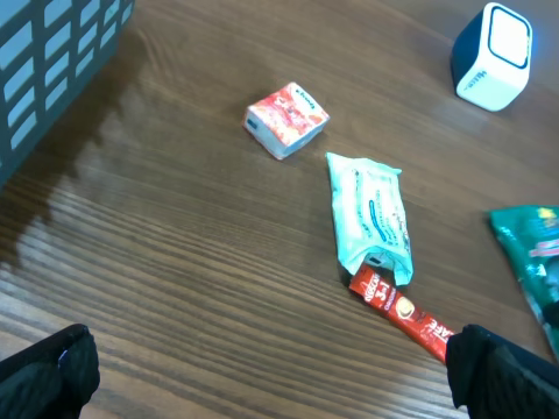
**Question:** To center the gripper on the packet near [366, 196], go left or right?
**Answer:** right

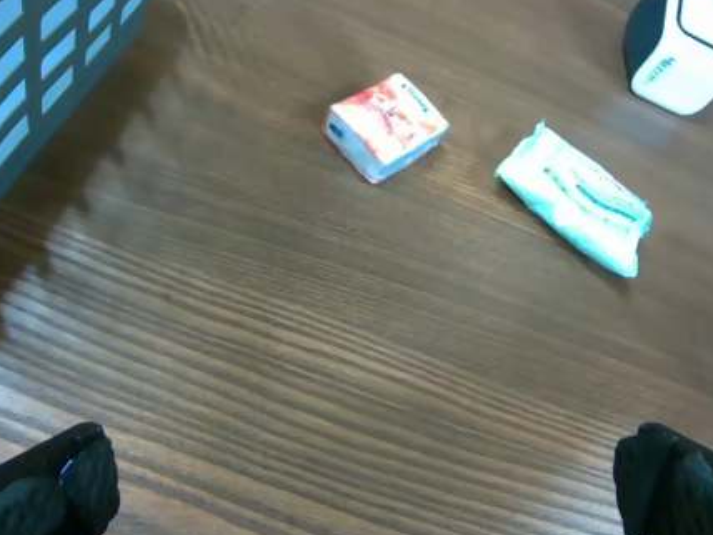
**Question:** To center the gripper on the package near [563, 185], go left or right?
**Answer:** right

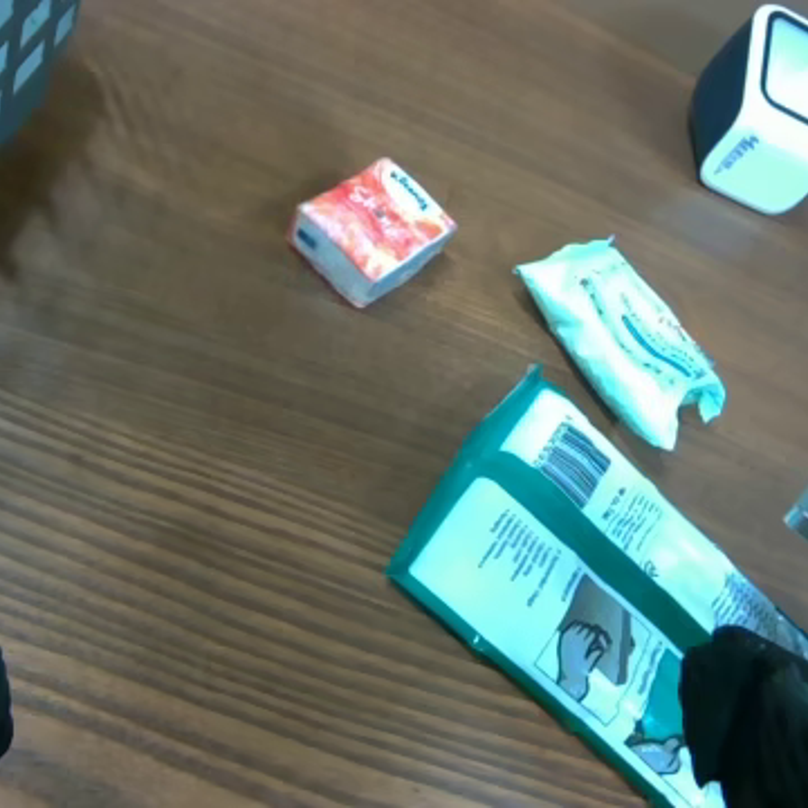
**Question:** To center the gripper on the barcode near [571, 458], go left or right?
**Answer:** right

